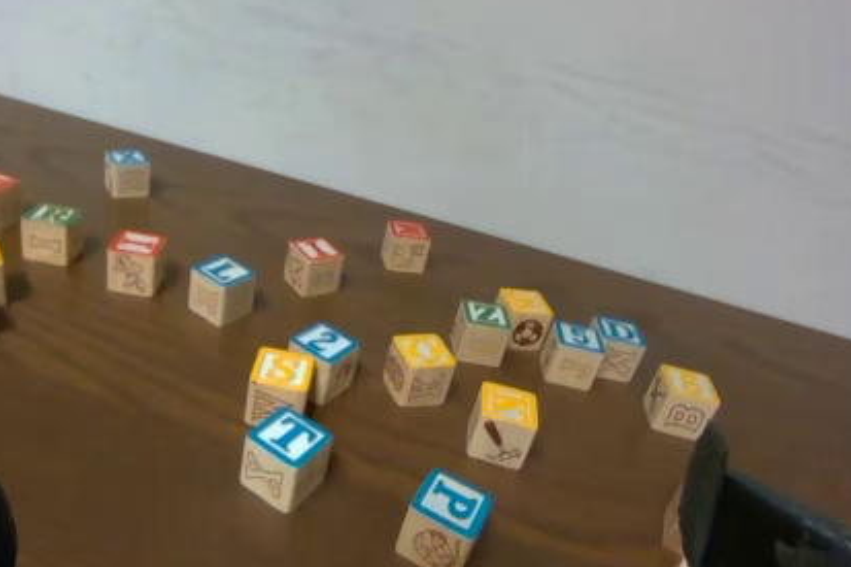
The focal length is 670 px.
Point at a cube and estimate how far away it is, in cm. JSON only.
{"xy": [334, 349], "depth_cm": 37.0}
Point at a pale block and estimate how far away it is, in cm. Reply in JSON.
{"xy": [683, 401], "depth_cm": 40.2}
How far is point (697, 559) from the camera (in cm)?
9.1
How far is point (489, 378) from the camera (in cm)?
42.7
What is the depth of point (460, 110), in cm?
58.0
